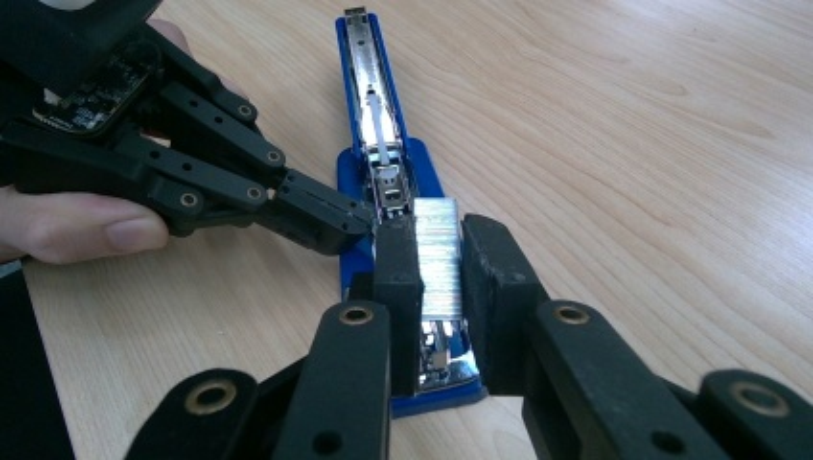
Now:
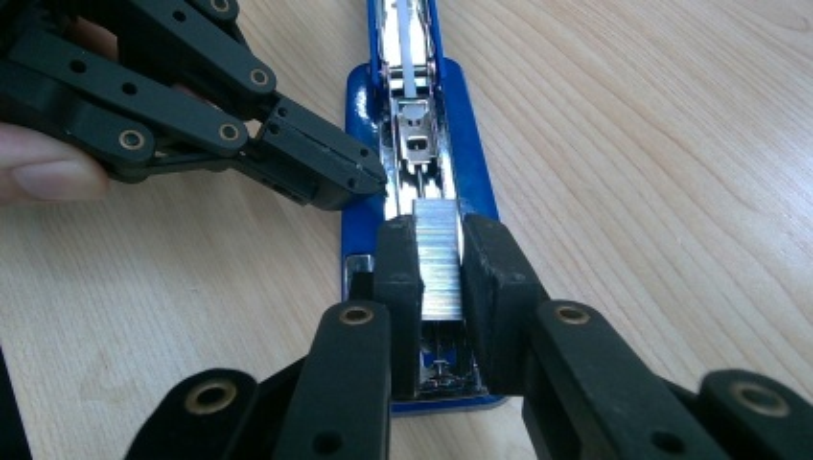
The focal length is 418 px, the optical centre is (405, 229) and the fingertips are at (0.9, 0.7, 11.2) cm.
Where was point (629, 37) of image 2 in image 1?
[552, 110]
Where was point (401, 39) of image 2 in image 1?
[375, 126]
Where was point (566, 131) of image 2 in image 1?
[512, 181]
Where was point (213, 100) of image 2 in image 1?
[241, 175]
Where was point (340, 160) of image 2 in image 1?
[335, 210]
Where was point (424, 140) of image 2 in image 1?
[398, 193]
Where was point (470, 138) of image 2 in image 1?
[436, 192]
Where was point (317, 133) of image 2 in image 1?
[317, 192]
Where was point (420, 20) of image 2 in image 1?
[388, 111]
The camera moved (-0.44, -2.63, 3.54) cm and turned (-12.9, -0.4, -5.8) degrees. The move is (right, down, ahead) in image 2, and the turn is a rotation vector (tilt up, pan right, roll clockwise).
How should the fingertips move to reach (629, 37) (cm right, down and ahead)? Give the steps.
In image 1: (552, 110)
Lens distortion: small
With the camera's turn undone = (552, 110) rotated by (12.9, 0.4, 5.8) degrees = (587, 17)
Disparity in x = 587 - 629 = -42 px
Pixels from centre = 587 - 405 = 182 px
Depth = (focal length · move right - pixels from centre · move ahead) / disparity = (418 · (-0.44) - 182 · 3.54) / (-42) = (-183.92 - 644.28) / (-42) = -828.2 / (-42) = 19.7 cm
Right of the camera ≈ 10.7 cm
Down from the camera ≈ -9.2 cm
From the fingertips = (right, down, depth) - fingertips = (10.7, -9.2, 19.7) - (0.9, 0.7, 11.2) = (9.8, -9.9, 8.5) cm
Between the fingers? no
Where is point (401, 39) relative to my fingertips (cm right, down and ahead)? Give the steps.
In image 1: (375, 126)
Lens distortion: small
With the camera's turn undone = (375, 126) rotated by (12.9, 0.4, 5.8) degrees = (392, 16)
Disparity in y = 16 - 39 = -23 px
Pixels from centre = 16 - 229 = -213 px
Depth = (focal length · move down - pixels from centre · move ahead) / disparity = (418 · (-2.63) - (-213) · 3.54) / (-23) = (-1099.34 - (-754.02)) / (-23) = -345.32 / (-23) = 15.0 cm
Right of the camera = (x - centre x) · depth / focal length = (401 - 405) · 15.0 / 418 = -0.1 cm
Down from the camera = (y - centre y) · depth / focal length = (39 - 229) · 15.0 / 418 = -6.8 cm
From the fingertips = (right, down, depth) - fingertips = (-0.1, -6.8, 15.0) - (0.9, 0.7, 11.2) = (-1.0, -7.5, 3.8) cm
Between the fingers? no
